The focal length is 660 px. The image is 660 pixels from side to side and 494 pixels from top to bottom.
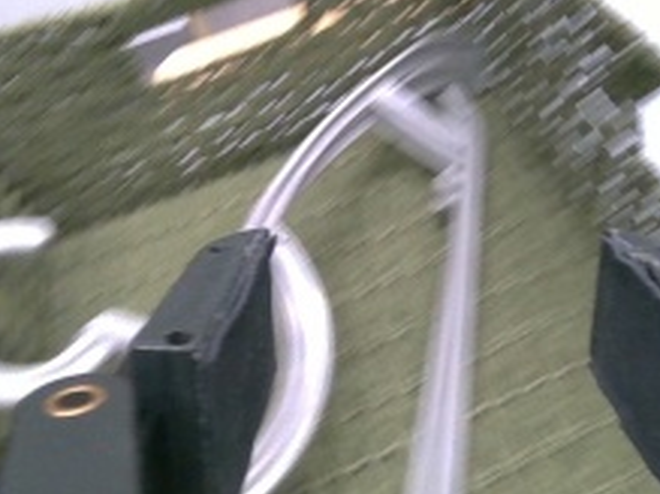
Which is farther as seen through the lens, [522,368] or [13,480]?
[522,368]

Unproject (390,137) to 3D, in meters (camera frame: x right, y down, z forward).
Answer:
(0.033, -0.059, 0.351)

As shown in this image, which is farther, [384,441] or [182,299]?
[384,441]

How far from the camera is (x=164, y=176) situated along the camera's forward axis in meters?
0.35

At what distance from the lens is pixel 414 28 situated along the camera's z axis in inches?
13.25

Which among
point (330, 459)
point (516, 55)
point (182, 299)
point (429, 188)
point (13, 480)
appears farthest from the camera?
point (429, 188)

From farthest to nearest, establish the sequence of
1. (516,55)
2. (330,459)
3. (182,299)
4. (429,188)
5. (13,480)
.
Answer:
(429,188) > (516,55) > (330,459) > (182,299) > (13,480)

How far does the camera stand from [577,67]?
251 mm

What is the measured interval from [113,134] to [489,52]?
0.19 m

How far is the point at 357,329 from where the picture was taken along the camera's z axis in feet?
0.95

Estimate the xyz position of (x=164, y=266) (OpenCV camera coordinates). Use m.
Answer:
(-0.081, 0.010, 0.329)

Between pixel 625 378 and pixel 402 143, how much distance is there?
267 millimetres

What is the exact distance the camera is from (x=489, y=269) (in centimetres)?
29.3

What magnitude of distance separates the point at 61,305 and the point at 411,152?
19.1 centimetres

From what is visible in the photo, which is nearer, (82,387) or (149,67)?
(82,387)

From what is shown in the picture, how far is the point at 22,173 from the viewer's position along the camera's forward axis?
1.069 feet

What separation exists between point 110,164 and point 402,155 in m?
0.15

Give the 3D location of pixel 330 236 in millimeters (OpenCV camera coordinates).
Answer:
(1, -5, 321)

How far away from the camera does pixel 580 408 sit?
248 millimetres

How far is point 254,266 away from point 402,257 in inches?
8.62

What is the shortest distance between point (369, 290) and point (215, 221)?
0.306 feet

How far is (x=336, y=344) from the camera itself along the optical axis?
0.937 feet

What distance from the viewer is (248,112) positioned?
34.0cm
